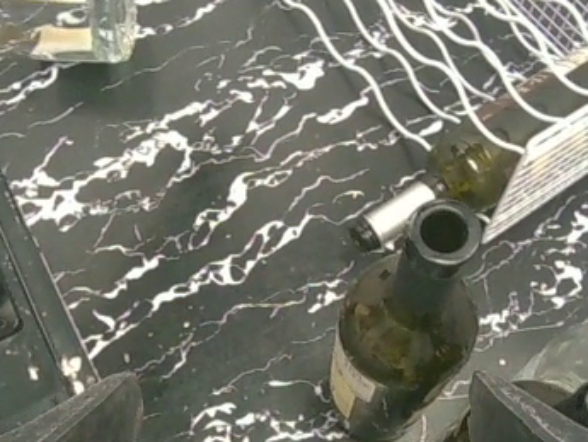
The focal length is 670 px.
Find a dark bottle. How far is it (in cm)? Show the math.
Location: (408, 319)
Edge pixels: (360, 279), (461, 367)
Size in pixels = sqrt((461 - 360)**2 + (367 - 279)**2) = 134 px
Real size ~ 6.9 cm
Distance = focal length * real size / size in pixels = 670 * 6.9 / 134 = 34.5 cm
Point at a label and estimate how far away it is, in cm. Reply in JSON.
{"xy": [351, 388], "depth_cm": 39.4}
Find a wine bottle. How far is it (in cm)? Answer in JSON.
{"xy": [45, 7], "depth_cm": 57.0}
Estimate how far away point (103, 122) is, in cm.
62.0
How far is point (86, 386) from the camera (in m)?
0.540
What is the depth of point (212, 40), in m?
0.655
